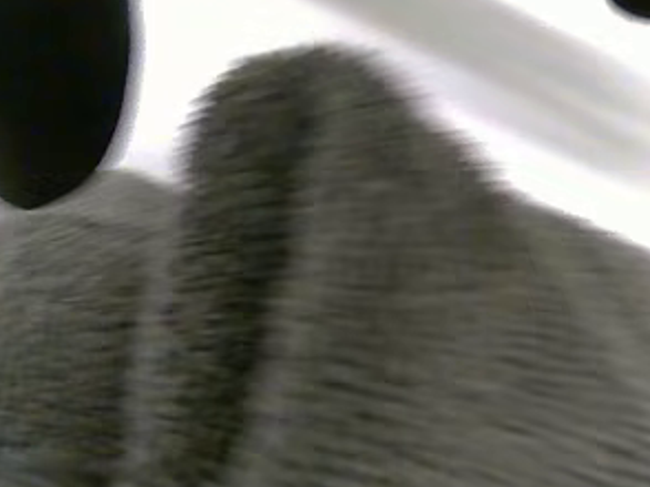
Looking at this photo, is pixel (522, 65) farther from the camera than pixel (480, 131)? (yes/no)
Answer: Yes.
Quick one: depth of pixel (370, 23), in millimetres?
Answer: 339 mm.
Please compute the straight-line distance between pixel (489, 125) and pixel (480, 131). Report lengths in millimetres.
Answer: 9 mm.
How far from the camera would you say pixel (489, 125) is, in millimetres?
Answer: 336 mm.
